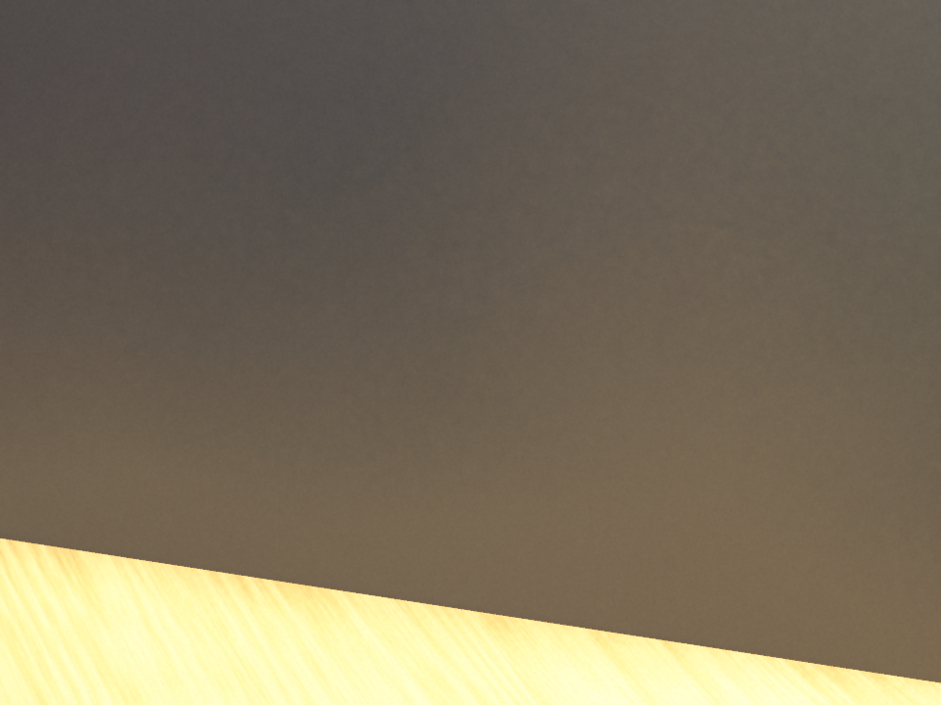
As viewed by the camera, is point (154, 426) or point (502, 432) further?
point (154, 426)

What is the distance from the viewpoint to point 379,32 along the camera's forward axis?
0.853 ft

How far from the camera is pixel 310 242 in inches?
11.50

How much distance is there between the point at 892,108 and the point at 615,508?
0.116 meters

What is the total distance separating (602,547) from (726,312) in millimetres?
75

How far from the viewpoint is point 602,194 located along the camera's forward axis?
0.271m

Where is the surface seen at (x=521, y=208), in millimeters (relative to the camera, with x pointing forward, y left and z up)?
(276, -10, 29)

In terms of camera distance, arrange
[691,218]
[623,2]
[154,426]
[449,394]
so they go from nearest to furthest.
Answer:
[623,2] → [691,218] → [449,394] → [154,426]

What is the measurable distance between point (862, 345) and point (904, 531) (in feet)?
0.171

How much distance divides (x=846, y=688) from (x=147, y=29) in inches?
8.68

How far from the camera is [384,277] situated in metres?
0.294

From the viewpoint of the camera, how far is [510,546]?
33.3 centimetres

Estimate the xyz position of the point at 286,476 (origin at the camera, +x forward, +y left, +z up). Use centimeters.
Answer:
(33.5, 4.5, -3.0)

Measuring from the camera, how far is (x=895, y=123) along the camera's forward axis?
0.819ft

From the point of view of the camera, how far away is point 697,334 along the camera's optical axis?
0.937ft

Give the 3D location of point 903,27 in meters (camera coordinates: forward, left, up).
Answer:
(0.239, -0.076, 0.057)

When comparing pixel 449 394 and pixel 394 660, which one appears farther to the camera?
pixel 394 660

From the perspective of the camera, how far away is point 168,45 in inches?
10.67

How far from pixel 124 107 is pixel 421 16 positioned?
6.8 centimetres

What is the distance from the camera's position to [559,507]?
0.322m

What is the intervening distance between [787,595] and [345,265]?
131mm

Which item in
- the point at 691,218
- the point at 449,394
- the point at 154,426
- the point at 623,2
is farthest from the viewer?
the point at 154,426
